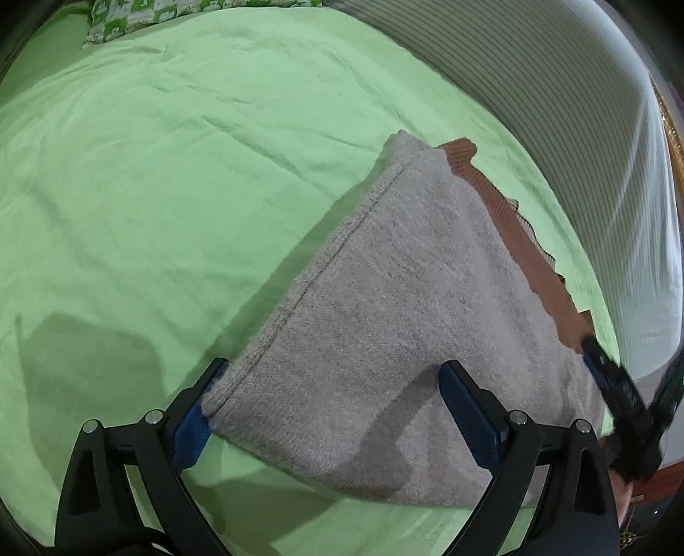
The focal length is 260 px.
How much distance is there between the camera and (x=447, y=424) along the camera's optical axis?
12.5 cm

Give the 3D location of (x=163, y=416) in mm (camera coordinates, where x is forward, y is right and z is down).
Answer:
(69, -59, 43)

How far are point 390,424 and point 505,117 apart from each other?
420mm

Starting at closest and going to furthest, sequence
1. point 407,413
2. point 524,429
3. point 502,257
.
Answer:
point 524,429 < point 407,413 < point 502,257

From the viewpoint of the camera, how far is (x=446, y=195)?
0.16 metres

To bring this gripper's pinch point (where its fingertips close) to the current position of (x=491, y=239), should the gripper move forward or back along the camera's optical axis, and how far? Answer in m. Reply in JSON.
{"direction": "forward", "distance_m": 0.041}

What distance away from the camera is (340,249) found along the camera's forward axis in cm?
11.9

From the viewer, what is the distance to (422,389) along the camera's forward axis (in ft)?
0.40

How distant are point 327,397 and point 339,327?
0.100ft

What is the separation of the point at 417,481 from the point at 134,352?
15.4cm

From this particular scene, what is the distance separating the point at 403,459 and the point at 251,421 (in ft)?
0.25

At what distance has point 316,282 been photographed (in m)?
0.11

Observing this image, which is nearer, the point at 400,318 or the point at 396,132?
the point at 400,318

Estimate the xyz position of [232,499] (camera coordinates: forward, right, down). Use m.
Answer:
(0.092, -0.051, 0.101)

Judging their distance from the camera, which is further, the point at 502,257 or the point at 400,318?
the point at 502,257

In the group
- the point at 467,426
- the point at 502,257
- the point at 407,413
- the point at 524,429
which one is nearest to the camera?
the point at 524,429

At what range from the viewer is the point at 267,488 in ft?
0.33

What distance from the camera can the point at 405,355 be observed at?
120 mm

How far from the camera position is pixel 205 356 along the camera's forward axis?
0.352 feet

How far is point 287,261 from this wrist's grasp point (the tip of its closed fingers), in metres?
0.06

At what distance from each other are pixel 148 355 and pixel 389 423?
11.6 centimetres

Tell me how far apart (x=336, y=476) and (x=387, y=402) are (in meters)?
0.04

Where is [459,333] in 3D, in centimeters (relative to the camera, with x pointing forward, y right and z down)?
(13.6, 6.8, 2.4)

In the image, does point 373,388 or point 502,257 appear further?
point 502,257

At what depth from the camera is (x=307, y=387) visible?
101 millimetres

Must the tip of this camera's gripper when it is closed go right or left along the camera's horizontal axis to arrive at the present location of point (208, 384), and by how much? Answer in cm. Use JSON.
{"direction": "left", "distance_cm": 5.0}

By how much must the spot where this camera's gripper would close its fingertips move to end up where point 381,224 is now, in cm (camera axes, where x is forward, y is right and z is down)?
(0.1, 2.3, -6.8)
